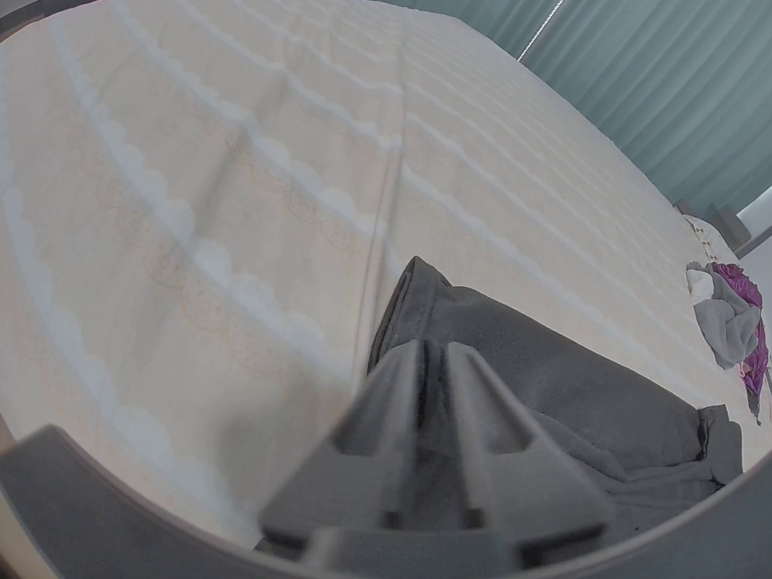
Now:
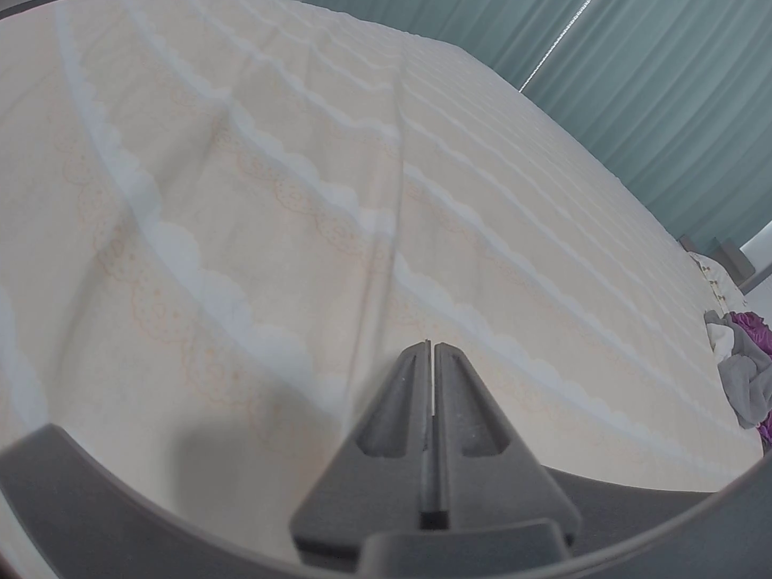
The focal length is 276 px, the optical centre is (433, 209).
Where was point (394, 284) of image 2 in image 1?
[402, 178]
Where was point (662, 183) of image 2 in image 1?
[660, 150]
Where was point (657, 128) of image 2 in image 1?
[654, 94]
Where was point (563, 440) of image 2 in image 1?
[518, 290]
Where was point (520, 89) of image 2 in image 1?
[519, 58]
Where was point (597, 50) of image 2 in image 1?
[594, 18]
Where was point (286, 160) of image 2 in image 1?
[330, 109]
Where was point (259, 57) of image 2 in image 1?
[294, 39]
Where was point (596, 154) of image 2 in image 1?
[594, 119]
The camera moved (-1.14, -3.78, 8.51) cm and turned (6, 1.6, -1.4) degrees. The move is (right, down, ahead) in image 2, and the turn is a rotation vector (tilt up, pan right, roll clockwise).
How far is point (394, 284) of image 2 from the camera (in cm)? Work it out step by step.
Match in image 1: (402, 178)
Lens distortion: small
Corrected for the turn = (402, 178) rotated by (-6, -1.6, 1.4) degrees = (395, 206)
Shift in y = 206 - 284 = -78 px
Pixels from centre = 206 - 209 = -3 px
Depth = (focal length · move down - pixels from centre · move ahead) / shift = (276 · (-3.78) - (-3) · 8.51) / (-78) = (-1043.28 - (-25.53)) / (-78) = -1017.75 / (-78) = 13.0 cm
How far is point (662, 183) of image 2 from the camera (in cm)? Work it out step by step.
Match in image 1: (660, 150)
Lens distortion: too large to triangulate
Depth by eye ≈ 124.3 cm
